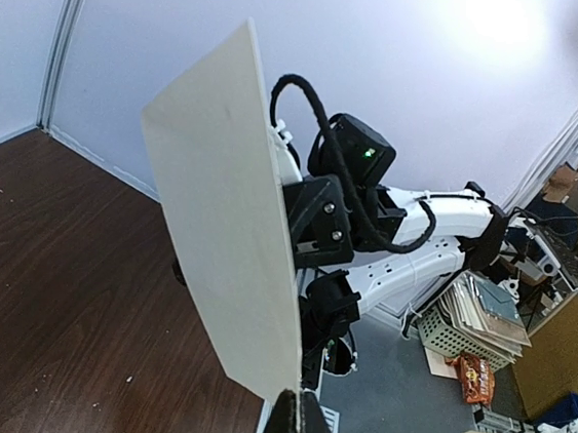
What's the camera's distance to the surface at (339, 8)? ~0.523 m.
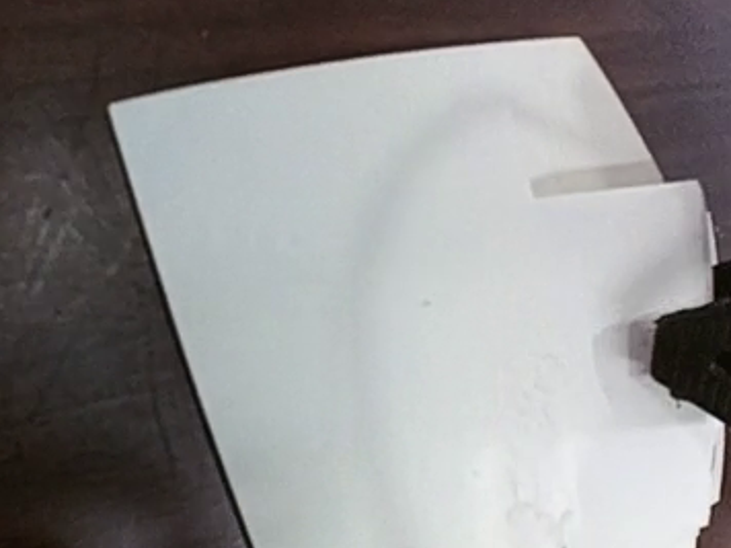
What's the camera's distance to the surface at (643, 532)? ~0.198 m.
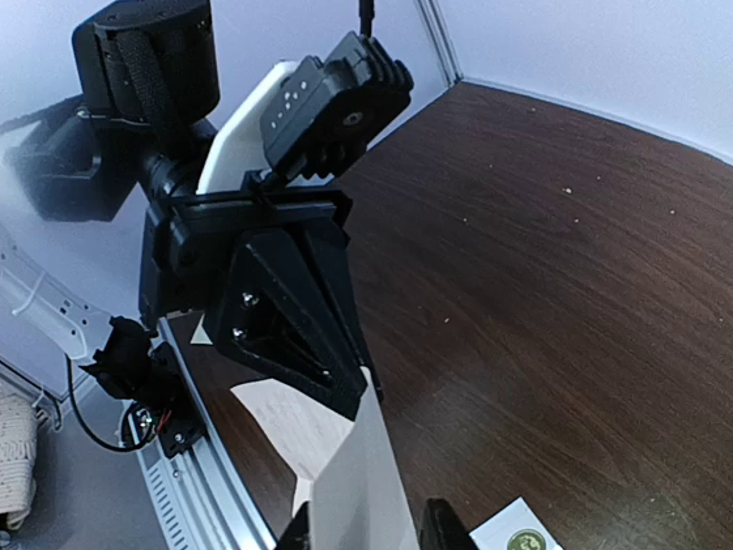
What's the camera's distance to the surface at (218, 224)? ~0.160 m.
